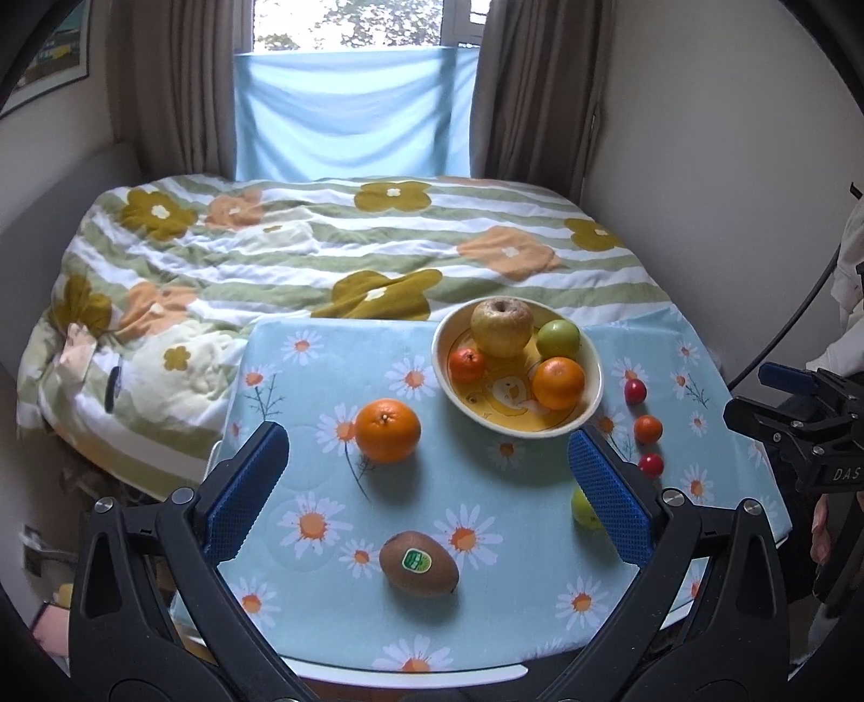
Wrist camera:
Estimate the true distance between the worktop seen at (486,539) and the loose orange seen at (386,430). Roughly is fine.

They're about 134mm apart.

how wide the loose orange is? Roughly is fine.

I'd put it at 60mm.

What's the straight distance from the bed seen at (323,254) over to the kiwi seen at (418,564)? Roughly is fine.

Looks like 803mm.

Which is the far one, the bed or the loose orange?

The bed sits farther back.

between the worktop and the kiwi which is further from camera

The worktop is the farther one.

